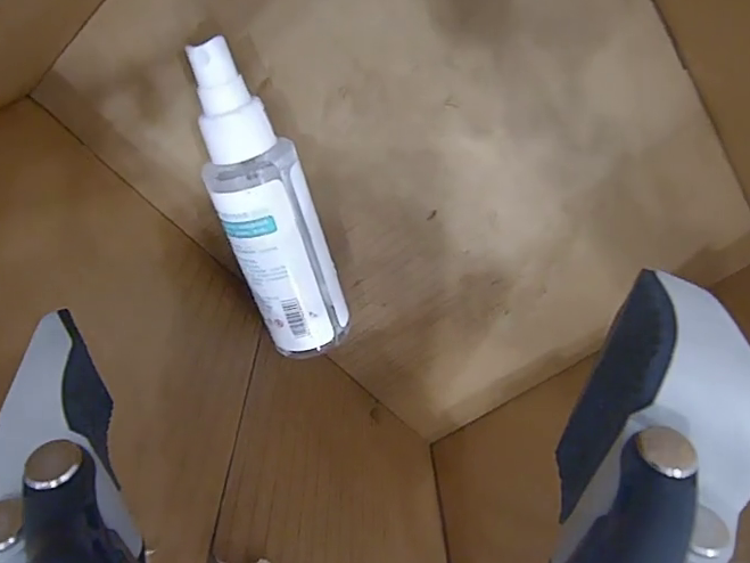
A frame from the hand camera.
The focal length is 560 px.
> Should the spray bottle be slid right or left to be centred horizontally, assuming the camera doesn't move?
right
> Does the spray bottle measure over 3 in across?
no
